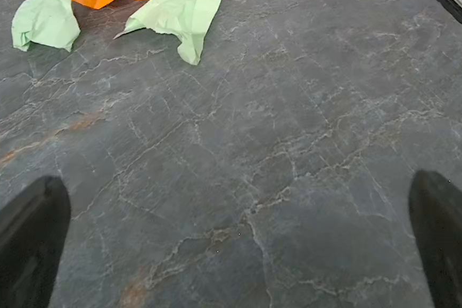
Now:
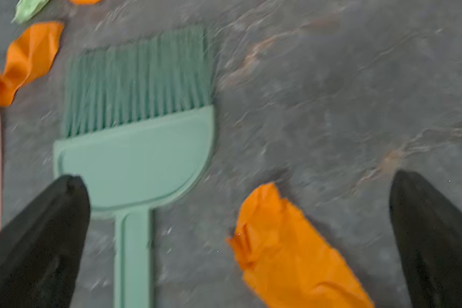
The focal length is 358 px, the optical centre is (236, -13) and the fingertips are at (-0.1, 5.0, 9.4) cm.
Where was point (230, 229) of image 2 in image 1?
out of view
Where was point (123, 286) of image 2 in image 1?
out of view
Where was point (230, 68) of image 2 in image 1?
out of view
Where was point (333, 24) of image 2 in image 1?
[98, 123]
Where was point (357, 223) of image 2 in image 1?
out of view
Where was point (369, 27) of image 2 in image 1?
[138, 120]
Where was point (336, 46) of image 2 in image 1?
[95, 149]
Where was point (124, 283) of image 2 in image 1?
out of view
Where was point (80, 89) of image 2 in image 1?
out of view
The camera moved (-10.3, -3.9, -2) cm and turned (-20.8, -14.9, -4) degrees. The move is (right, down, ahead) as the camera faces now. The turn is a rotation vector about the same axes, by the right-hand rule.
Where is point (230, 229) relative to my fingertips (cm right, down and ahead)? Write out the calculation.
Match in image 1: out of view, so can't triangulate
Estimated depth ≈ 22.4 cm
Right of the camera ≈ -0.4 cm
Down from the camera ≈ 14.2 cm
Offset = (right, down, depth) - fingertips = (-0.4, 14.2, 22.4) - (-0.1, 5.0, 9.4) = (-0.3, 9.2, 13.0) cm
Is that point where the fingertips would close? no
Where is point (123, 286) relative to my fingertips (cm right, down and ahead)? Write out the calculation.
Match in image 1: out of view, so can't triangulate
Estimated depth ≈ 21.9 cm
Right of the camera ≈ -6.9 cm
Down from the camera ≈ 17.2 cm
Offset = (right, down, depth) - fingertips = (-6.9, 17.2, 21.9) - (-0.1, 5.0, 9.4) = (-6.8, 12.2, 12.5) cm
Is that point where the fingertips would close? no
